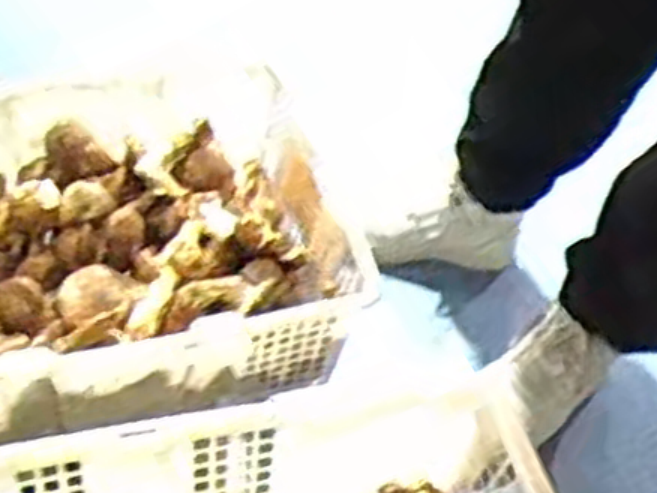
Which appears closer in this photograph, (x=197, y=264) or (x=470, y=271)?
(x=197, y=264)

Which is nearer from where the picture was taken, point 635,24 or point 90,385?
point 90,385

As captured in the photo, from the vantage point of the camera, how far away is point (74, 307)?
0.922 metres

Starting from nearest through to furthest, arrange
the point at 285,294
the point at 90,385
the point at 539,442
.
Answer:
the point at 90,385
the point at 285,294
the point at 539,442

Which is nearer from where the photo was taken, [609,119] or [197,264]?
[197,264]

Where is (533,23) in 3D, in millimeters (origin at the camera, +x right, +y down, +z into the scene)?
(191, -209, 956)

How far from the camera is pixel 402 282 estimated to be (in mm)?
1276

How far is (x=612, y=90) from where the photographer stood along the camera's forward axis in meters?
1.010

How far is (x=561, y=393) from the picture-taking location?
1153mm

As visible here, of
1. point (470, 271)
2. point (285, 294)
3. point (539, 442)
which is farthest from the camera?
point (470, 271)

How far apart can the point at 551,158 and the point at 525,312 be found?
26.4cm

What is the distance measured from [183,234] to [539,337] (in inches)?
16.30

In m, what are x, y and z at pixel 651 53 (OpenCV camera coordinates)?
(0.312, -0.187, 0.994)

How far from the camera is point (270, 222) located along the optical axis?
97.5cm

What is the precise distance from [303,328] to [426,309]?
0.399 meters

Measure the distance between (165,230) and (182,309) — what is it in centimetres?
11.9

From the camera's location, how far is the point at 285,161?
1075mm

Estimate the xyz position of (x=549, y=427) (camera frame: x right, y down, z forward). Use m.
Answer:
(0.250, 0.205, 1.170)

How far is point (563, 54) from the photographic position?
968 mm

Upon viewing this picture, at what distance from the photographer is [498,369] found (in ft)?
3.752

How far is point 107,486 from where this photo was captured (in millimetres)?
612

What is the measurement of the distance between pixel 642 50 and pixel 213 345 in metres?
0.496

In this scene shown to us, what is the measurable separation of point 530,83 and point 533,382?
1.116 feet
